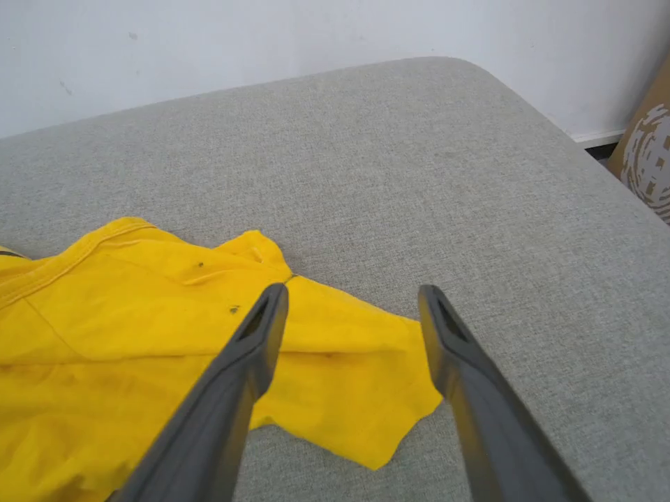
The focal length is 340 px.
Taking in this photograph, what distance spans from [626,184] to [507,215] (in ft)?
2.326

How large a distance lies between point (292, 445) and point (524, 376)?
0.124m

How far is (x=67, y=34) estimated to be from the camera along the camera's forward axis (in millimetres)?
455

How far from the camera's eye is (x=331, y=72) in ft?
1.424

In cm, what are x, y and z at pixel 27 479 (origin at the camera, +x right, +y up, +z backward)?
(-13.7, -10.2, -15.2)

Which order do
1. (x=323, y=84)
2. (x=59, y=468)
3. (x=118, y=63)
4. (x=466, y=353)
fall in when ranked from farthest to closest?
(x=118, y=63) → (x=323, y=84) → (x=59, y=468) → (x=466, y=353)

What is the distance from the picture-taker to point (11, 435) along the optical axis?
0.164m

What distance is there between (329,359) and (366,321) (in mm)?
27

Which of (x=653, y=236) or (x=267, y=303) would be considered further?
(x=653, y=236)

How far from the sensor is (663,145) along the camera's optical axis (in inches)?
24.28

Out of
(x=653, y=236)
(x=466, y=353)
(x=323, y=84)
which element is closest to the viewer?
(x=466, y=353)

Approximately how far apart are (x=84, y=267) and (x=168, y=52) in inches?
16.60

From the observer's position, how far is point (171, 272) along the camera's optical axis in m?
0.201

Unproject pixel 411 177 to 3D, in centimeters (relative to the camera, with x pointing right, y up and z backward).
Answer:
(6.0, 5.7, -26.8)

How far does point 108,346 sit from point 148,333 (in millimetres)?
20

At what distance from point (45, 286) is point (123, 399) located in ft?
0.264

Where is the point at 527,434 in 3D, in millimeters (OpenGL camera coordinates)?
(35, -33, -60)

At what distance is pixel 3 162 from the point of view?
0.345 meters

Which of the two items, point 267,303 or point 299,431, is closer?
point 267,303

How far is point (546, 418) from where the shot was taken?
0.165 meters

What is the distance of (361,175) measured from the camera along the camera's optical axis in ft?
0.891

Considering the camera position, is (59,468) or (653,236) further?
(653,236)

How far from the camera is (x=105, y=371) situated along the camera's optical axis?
179mm
